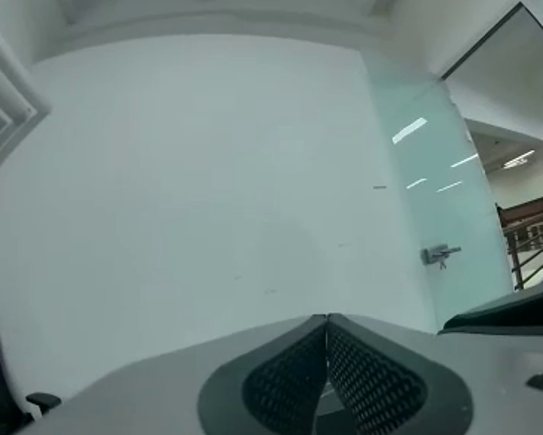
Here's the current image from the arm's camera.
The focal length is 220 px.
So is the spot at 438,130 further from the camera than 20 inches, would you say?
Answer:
Yes
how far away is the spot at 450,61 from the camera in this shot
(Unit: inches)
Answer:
47.7 inches
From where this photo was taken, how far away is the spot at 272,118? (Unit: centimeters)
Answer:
108.4 centimeters
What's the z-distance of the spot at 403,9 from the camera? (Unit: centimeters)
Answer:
148.9 centimeters
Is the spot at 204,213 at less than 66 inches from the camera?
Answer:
Yes
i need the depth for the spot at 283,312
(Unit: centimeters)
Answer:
89.7 centimeters
